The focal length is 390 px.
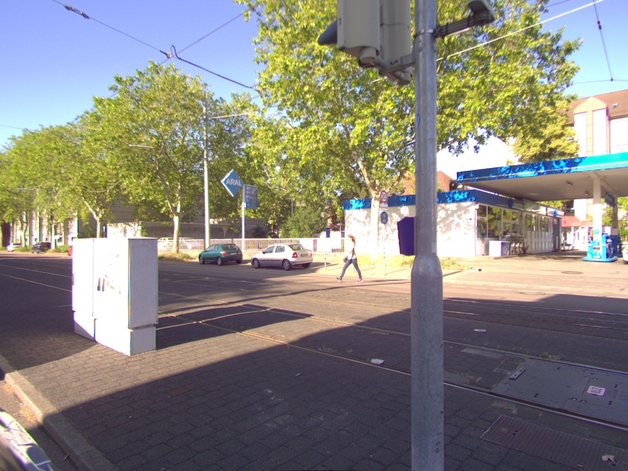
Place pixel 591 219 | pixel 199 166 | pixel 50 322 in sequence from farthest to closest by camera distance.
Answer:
pixel 591 219
pixel 199 166
pixel 50 322

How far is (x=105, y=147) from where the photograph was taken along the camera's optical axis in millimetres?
27509

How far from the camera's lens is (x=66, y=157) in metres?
38.4

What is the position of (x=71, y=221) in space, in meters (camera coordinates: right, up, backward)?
(-33.18, 1.78, -54.30)

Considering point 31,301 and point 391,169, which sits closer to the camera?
point 31,301

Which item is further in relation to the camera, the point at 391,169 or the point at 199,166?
the point at 199,166

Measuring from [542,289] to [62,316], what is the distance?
12.9m

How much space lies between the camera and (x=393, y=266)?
20.0 m

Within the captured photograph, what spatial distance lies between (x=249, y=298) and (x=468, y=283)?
9060mm

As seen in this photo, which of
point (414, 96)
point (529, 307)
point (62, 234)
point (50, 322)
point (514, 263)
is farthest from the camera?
point (62, 234)

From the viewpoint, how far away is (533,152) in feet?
158

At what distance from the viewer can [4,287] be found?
41.9 feet

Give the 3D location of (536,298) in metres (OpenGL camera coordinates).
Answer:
(5.33, -1.46, -9.25)

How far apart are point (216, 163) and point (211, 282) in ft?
71.7

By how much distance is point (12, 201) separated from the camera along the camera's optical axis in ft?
219

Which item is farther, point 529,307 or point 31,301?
point 31,301

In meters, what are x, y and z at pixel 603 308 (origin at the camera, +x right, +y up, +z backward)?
(5.64, -1.38, -7.52)

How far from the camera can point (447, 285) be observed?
1344 centimetres

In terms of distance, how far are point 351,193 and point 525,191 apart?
3472 centimetres

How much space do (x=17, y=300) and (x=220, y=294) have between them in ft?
15.6

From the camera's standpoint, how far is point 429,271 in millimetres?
18015

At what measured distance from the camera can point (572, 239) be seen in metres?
47.2

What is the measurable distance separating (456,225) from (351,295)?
15.6 m
